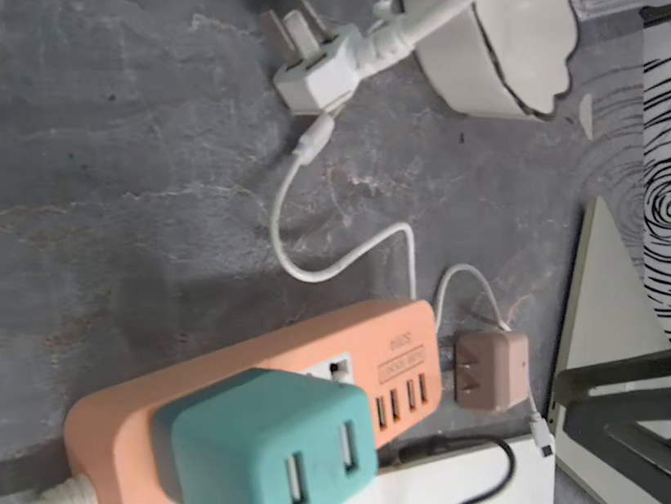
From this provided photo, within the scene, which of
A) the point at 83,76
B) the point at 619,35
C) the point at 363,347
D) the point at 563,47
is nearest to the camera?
the point at 83,76

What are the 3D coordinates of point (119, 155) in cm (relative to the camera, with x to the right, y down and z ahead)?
(-6.9, -2.8, 17.3)

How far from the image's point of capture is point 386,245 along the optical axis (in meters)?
0.279

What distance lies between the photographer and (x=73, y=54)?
6.46 inches

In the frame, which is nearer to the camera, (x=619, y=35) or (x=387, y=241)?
(x=387, y=241)

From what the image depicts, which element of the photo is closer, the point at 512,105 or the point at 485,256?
the point at 512,105

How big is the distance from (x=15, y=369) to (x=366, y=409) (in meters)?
0.097

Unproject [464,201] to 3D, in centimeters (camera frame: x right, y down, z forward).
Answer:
(7.6, -2.6, 34.2)

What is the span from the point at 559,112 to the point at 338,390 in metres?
0.394

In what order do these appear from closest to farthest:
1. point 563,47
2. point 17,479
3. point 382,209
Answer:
1. point 17,479
2. point 382,209
3. point 563,47

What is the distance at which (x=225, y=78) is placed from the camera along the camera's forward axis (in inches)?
8.18

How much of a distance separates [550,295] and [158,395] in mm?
361

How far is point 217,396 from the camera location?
0.473ft

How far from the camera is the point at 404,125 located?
296mm

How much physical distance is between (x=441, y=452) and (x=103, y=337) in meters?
0.215

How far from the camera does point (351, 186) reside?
0.854 ft

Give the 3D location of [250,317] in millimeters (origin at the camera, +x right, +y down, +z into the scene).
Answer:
(-34, 25, 209)

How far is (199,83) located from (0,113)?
70 mm

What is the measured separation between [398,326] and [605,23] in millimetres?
451

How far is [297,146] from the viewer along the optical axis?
22.8 centimetres

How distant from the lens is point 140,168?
17.8cm

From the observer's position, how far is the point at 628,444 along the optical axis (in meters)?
0.234

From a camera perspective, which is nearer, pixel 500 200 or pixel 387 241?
pixel 387 241
